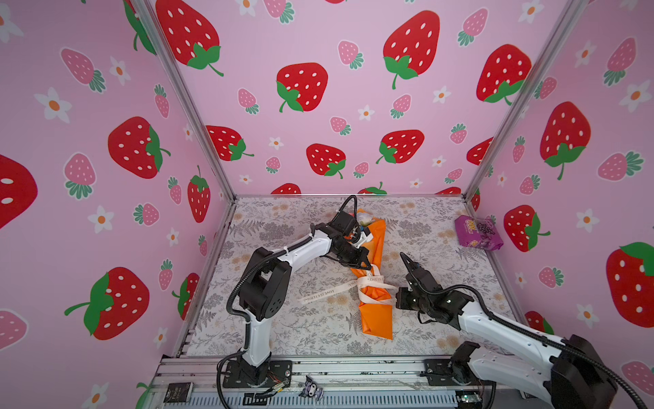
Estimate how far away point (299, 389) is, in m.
0.725
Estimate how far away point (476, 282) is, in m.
0.950
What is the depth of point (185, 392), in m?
0.707
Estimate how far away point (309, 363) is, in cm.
78.2
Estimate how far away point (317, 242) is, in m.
0.637
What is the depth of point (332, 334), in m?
0.830
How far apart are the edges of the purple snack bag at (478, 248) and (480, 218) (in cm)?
13.3
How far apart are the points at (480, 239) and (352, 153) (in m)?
0.644
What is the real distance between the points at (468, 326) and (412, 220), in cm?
63.5
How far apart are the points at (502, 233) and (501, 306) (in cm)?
29.8
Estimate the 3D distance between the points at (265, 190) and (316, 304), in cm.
64.0
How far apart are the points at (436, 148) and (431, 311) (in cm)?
73.2
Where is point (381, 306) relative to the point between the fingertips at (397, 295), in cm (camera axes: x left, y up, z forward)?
6.0, -2.7, -3.1
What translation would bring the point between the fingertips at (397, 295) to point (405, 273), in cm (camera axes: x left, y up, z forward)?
-5.8, 5.3, 11.2
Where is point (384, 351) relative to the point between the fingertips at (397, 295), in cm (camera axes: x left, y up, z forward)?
5.7, -15.9, -6.5
